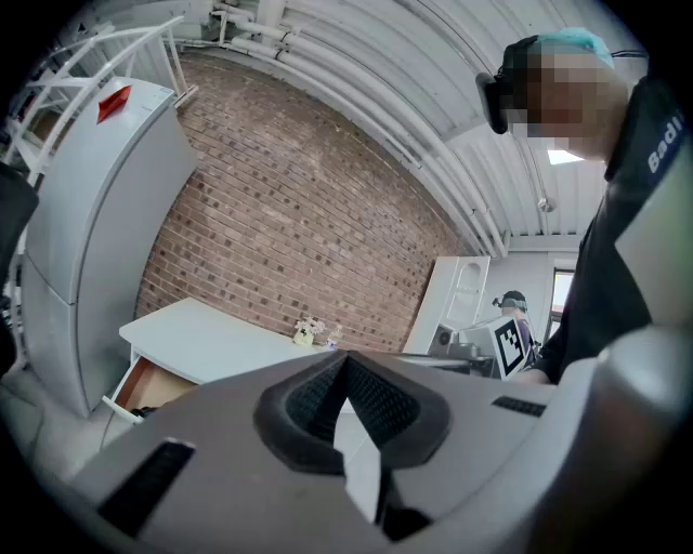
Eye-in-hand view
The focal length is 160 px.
**Question:** From where this photo was taken, how far away is the spot at pixel [395, 340]? Reply in plain English.
**Answer:** Roughly 1.57 m.

**Question:** how far away is the spot at pixel [338, 179] from the spot at pixel [316, 224]
Reply in plain English.
**Answer:** 0.41 m

**Question:** What's the camera depth reading for the spot at pixel [391, 168]? Reply in plain English.
**Answer:** 1.40 m or so.

**Question:** The spot at pixel [491, 256] and the spot at pixel [338, 179]: which is further from the camera? Reply in plain English.
**Answer:** The spot at pixel [491, 256] is further away.

**Question:** depth of the spot at pixel [316, 224]
Reply in plain English.
**Answer:** Around 1.11 m.

